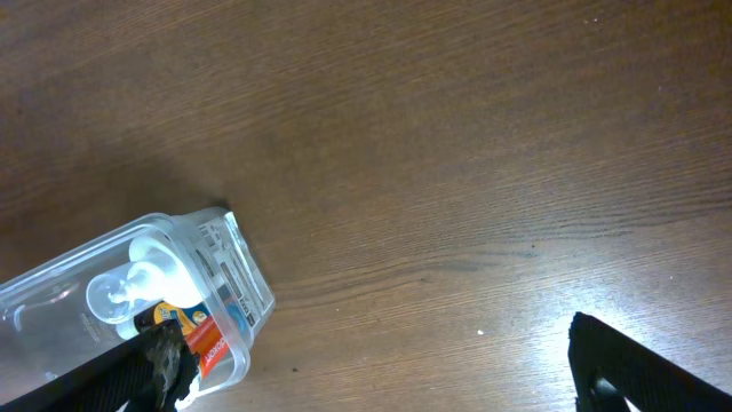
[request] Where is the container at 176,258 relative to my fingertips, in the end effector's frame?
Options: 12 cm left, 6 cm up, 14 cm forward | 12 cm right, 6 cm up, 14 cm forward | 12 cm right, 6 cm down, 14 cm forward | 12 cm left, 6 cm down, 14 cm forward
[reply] 12 cm left, 6 cm down, 14 cm forward
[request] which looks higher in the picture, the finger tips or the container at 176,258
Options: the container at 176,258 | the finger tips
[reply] the container at 176,258
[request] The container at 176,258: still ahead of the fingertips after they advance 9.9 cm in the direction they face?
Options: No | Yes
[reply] Yes
